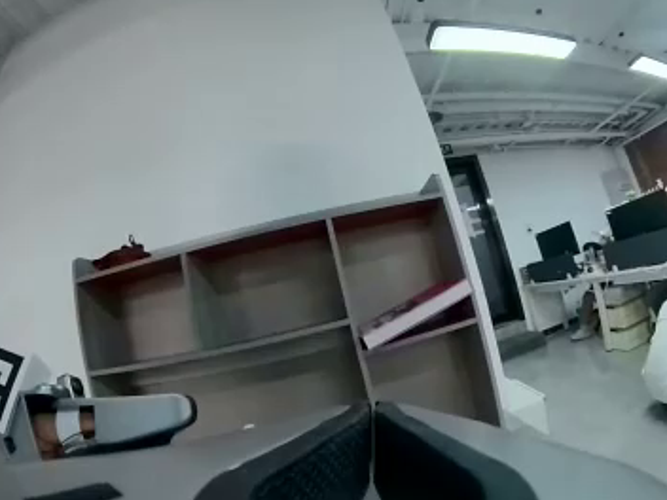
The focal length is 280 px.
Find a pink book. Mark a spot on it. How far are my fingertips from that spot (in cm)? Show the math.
Where the fingertips would meet: at (355, 397), depth: about 10.7 cm
Pink book: at (440, 296), depth: about 53.9 cm
Ahead = object depth - fingertip depth = 53.9 - 10.7 = 43.2 cm
Right of the fingertips: about 13.6 cm
Down from the fingertips: about 1.1 cm
Straight-line distance = sqrt(ahead^2 + right^2 + down^2) = sqrt(43.2^2 + 13.6^2 + 1.1^2) = 45.3 cm
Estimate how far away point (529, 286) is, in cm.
328.8
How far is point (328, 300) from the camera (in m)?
0.668
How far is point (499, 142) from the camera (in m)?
3.520
